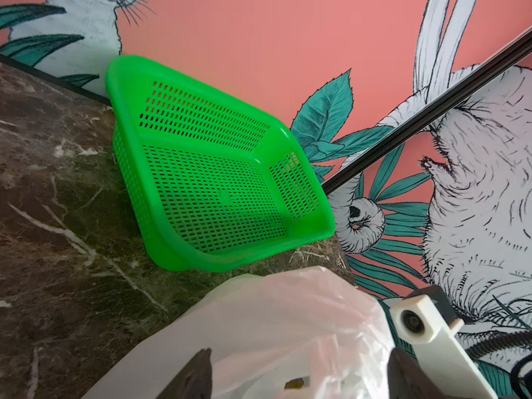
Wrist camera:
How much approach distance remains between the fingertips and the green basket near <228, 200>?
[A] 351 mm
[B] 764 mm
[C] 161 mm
[A] 351 mm

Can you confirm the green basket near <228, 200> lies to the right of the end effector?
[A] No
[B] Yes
[A] No

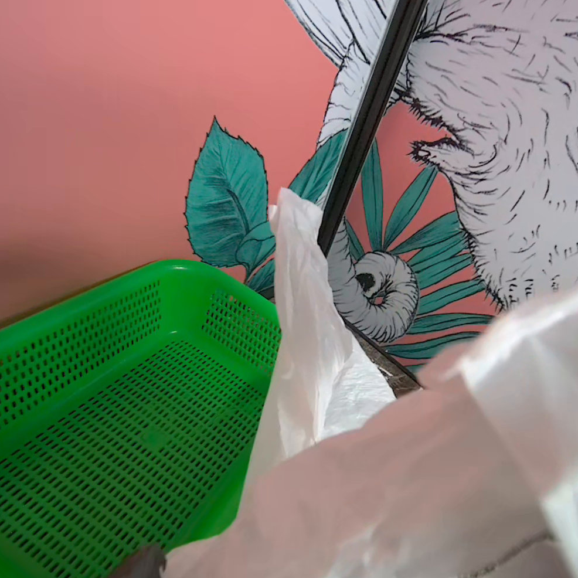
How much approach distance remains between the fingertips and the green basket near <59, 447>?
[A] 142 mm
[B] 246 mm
[B] 246 mm

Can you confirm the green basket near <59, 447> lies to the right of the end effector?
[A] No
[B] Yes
[A] No

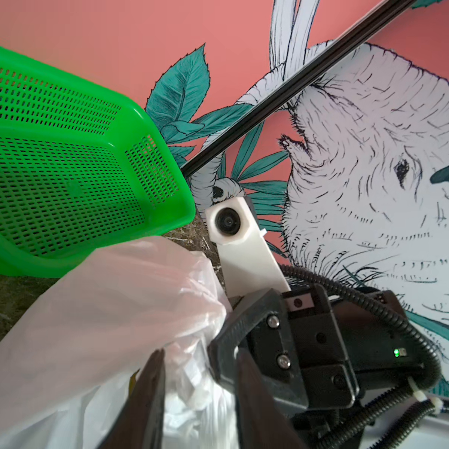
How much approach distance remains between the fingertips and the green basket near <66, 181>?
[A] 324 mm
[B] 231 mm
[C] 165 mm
[A] 324 mm

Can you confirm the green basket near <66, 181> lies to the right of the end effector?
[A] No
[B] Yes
[A] No

